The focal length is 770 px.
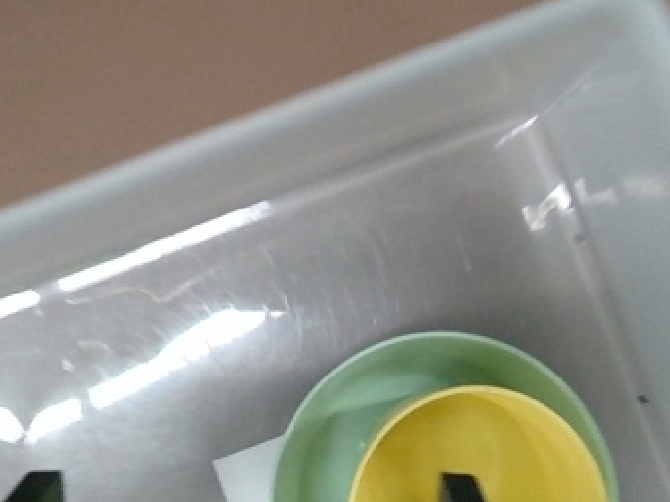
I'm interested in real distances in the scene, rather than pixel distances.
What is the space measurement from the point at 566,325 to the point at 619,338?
22mm

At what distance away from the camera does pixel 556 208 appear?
323 mm

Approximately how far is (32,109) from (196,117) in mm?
71

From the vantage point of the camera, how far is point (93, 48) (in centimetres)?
32.5

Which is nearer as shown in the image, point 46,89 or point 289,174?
point 289,174

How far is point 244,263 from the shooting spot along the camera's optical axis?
31.8cm

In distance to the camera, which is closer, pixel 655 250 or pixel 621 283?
pixel 655 250

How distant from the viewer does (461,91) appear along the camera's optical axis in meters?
0.265

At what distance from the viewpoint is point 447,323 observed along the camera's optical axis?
319mm

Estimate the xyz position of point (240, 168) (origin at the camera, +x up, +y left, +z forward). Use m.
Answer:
(0.028, 0.033, 0.264)

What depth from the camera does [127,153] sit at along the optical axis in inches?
12.68

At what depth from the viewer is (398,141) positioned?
0.311 meters

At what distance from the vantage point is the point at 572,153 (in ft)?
1.051

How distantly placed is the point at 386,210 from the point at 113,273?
0.117m

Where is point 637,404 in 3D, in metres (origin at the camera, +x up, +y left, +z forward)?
(-0.062, -0.123, 0.319)

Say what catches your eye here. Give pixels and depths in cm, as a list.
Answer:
- white sticker [250, 489]: 31.3 cm
- cup [530, 451]: 25.1 cm

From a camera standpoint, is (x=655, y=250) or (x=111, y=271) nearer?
(x=655, y=250)

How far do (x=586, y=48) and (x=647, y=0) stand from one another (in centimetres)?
3.1
